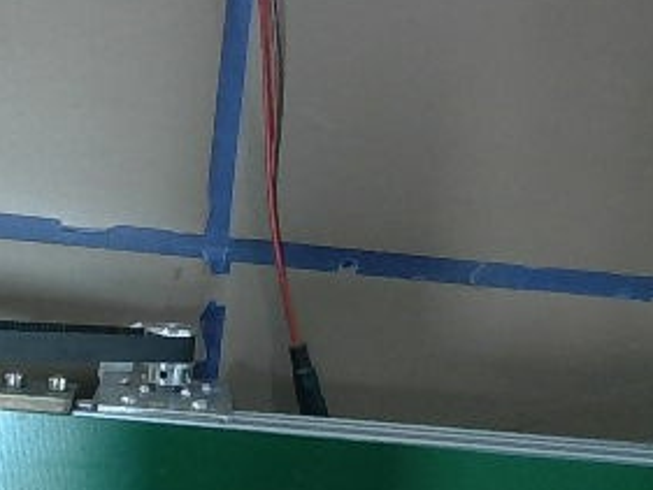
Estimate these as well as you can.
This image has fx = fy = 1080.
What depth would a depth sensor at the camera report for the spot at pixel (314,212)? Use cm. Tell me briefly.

Depth: 43.1 cm.

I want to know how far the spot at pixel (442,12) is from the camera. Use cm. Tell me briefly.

Close to 43.2 cm.

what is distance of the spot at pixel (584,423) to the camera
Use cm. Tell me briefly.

45.3 cm or so.

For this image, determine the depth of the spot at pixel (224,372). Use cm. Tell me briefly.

43.1 cm.

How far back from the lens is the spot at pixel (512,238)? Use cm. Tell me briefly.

Roughly 44.3 cm.

